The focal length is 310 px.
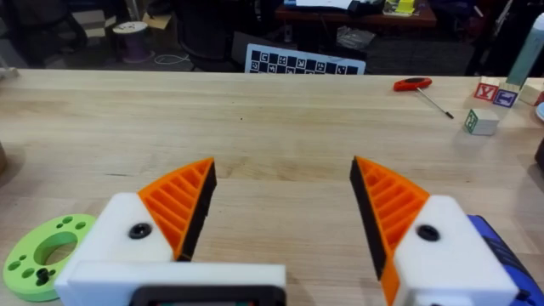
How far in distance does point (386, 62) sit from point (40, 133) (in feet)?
9.253

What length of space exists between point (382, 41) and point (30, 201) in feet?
11.208

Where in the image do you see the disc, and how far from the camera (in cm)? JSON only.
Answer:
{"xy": [47, 254], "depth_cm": 31.9}

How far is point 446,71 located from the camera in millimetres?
2676

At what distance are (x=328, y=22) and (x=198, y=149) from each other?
1.109 metres

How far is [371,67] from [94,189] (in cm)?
270.8

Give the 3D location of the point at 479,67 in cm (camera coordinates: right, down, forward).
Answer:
(157.4, -62.6, 239.6)

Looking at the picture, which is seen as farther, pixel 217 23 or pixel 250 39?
pixel 250 39

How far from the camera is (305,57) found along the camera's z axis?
1.555 m

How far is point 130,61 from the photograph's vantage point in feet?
9.701

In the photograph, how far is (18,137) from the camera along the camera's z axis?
48.8 centimetres

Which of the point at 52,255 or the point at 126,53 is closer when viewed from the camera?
the point at 52,255

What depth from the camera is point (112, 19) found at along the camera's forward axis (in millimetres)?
3107

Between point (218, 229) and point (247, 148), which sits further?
point (247, 148)

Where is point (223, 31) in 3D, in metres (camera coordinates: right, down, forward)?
(-0.273, -0.608, 1.618)

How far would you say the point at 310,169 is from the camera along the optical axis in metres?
0.422

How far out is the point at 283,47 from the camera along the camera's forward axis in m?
2.176

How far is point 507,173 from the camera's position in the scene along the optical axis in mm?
412
